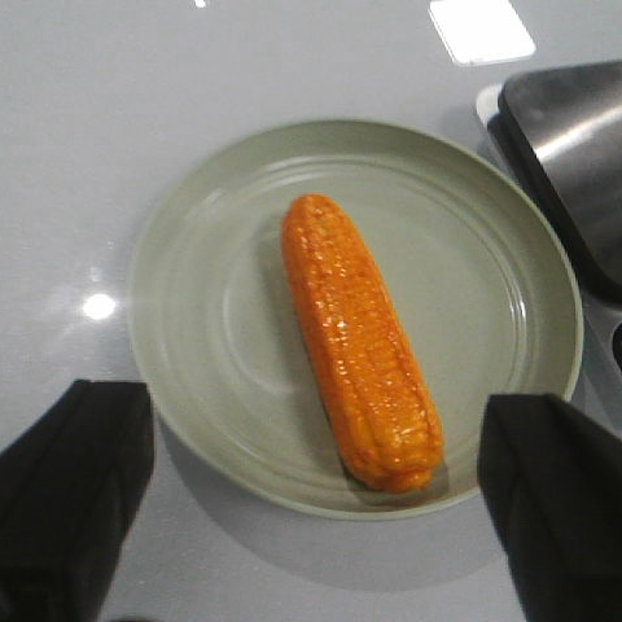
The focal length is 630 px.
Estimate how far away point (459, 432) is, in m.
0.268
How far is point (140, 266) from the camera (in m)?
0.273
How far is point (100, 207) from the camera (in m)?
0.316
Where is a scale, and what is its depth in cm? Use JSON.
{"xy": [621, 148], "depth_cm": 32.2}
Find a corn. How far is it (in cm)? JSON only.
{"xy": [384, 421], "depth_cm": 22.7}
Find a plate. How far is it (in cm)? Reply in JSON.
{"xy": [473, 264], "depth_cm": 31.2}
